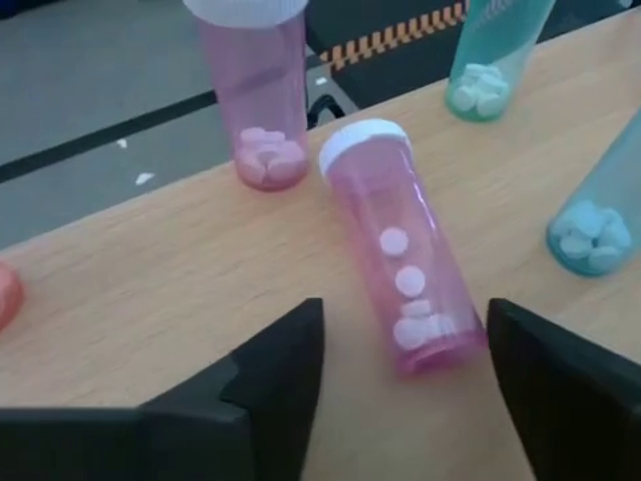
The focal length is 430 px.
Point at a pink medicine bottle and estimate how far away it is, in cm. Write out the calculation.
Location: (403, 254)
Edge pixels: (352, 125), (446, 365)
Size in pixels = √((446 − 352)² + (365 − 125)²) = 258 px
Actual size ≈ 6.7 cm
Distance from the camera = focal length × actual size ÷ size in pixels = 430 × 6.7 ÷ 258 = 11.2 cm
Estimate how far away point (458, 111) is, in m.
0.151
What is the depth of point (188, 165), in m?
1.389
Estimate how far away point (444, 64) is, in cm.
173.0
